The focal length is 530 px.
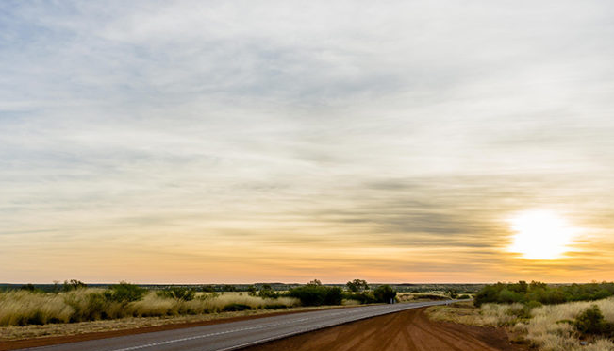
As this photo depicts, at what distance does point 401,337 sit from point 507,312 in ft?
57.6

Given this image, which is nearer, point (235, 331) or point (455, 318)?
point (235, 331)

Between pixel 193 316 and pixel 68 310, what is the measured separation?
9.96m

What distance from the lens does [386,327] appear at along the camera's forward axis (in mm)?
27881

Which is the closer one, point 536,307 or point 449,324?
point 449,324

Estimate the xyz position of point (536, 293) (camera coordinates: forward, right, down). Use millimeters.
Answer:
(48850, 20916, 10956)

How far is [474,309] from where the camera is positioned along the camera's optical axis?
5143 centimetres

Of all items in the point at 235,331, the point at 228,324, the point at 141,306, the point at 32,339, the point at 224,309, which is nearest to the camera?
the point at 32,339

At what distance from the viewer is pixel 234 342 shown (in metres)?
18.6

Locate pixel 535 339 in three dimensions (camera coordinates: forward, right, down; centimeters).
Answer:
(1898, 815, 590)

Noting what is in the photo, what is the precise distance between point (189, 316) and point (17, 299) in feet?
37.1

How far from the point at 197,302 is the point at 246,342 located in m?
24.8

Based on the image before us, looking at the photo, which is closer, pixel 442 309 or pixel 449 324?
pixel 449 324

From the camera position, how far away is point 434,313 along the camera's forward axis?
43889mm

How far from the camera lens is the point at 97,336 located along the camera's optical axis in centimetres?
2032

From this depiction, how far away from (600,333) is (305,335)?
36.3 ft

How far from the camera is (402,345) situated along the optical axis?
19.2m

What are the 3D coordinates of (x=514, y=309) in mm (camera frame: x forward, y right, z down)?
(39285, 15286, 9954)

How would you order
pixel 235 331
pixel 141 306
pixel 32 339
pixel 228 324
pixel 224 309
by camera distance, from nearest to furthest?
1. pixel 32 339
2. pixel 235 331
3. pixel 228 324
4. pixel 141 306
5. pixel 224 309

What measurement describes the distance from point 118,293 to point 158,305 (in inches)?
115

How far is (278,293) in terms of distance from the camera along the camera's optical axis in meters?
76.2

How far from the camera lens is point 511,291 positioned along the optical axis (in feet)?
186

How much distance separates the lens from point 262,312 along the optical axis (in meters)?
44.6
